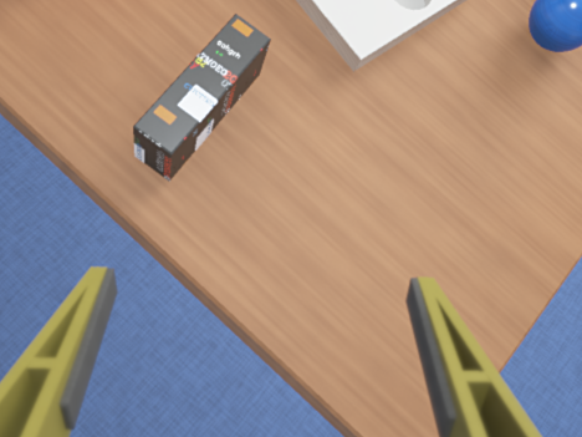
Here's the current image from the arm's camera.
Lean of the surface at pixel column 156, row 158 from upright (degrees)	0°
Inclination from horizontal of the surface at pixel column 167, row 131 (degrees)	0°
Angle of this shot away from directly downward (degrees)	21°
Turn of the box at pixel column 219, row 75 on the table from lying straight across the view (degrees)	56°
